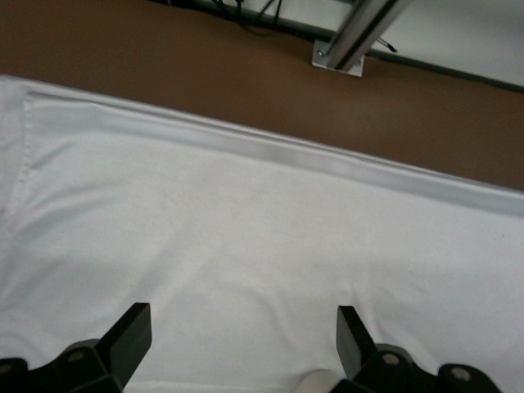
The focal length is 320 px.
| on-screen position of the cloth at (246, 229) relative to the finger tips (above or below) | above |
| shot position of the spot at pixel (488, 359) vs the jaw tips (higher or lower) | lower |
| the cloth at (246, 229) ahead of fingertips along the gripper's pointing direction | 28 cm |
